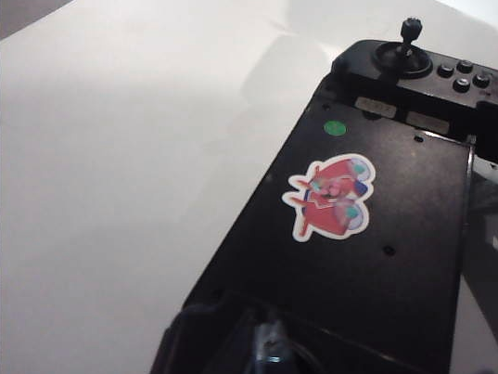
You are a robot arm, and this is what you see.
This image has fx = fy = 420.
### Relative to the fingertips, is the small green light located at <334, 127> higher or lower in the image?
In the image, the small green light located at <334, 127> appears higher than the fingertips.

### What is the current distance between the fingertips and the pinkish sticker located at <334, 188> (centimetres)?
I estimate 8.3 cm.

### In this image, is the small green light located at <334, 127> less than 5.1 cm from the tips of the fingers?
no

